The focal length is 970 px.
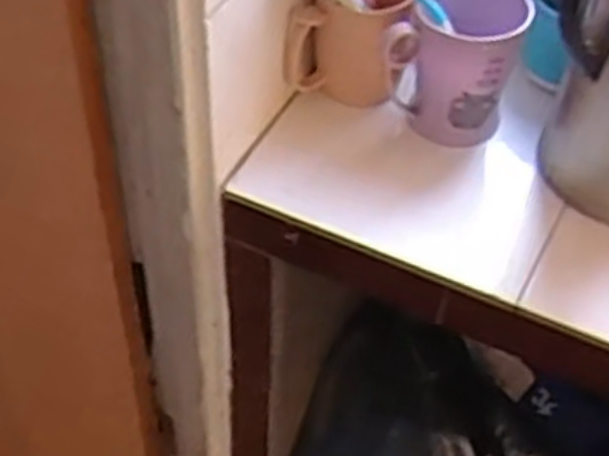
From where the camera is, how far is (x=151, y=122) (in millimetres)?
745

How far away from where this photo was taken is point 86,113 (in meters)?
0.724

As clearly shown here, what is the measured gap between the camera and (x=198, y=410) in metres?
1.034

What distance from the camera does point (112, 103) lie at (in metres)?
0.758

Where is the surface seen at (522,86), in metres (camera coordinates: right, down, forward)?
(0.187, -0.122, 0.859)

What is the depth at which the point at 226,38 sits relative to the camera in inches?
30.52

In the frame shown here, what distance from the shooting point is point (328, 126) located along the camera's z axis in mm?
840

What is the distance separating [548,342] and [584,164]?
151mm

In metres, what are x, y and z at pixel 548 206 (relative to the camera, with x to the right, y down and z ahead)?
(0.193, -0.016, 0.785)

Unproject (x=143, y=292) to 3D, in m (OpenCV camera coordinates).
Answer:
(-0.155, 0.063, 0.922)

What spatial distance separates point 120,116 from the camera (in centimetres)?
76.4

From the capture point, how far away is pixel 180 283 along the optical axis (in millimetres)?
877

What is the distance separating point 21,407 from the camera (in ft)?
3.445
